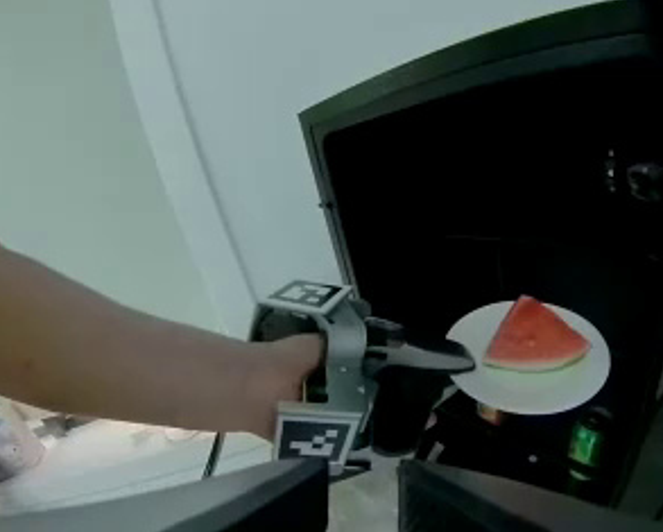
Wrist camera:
Prompt: Which is the far one, pixel [326, 127] or the plate @ [537, 383]?
Response: Pixel [326, 127].

Prompt: Find which of pixel [302, 385] and pixel [501, 490] lies farther from the camera.
Response: Pixel [302, 385].

Prompt: Give me the direct distance from the plate @ [537, 383] to pixel [286, 204].
Response: 67.9 cm.

